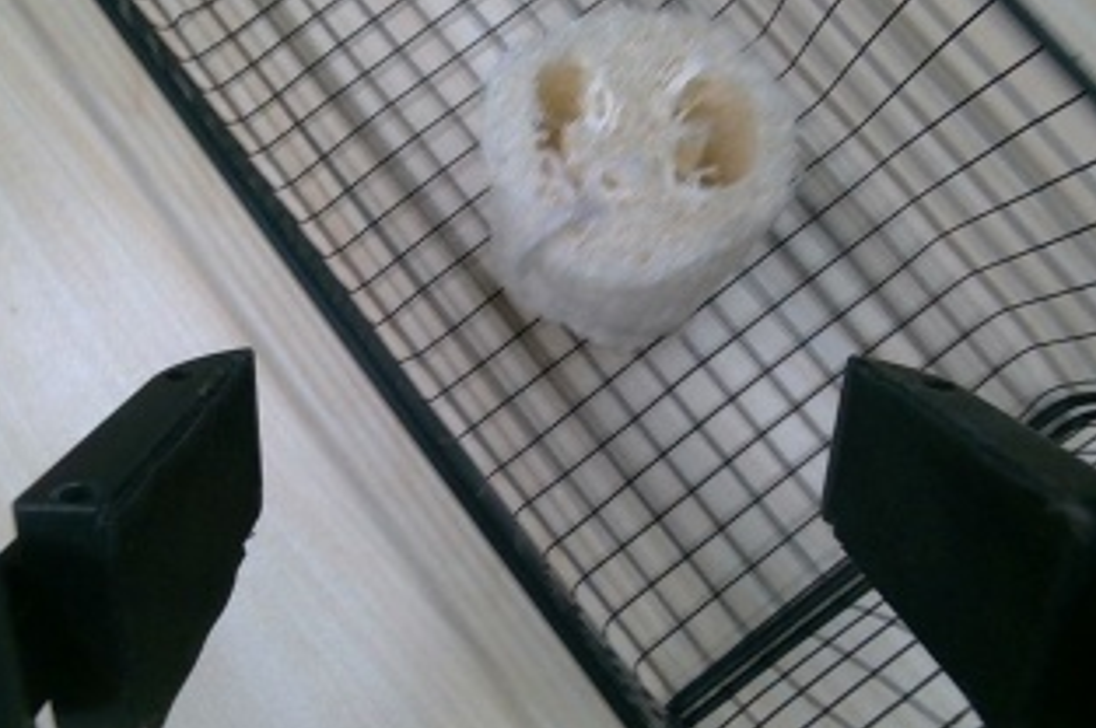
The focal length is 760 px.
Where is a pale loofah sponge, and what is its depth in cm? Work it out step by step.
Position in the image: (635, 145)
Opposite edges: (495, 178), (793, 178)
Size in the image = 793 − 495 = 298 px
Real size ≈ 5.6 cm
Depth = focal length × real size / size in the image = 760 × 5.6 / 298 = 14.3 cm
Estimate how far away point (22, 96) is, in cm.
23.7
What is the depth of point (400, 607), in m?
0.213
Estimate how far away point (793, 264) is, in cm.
22.0
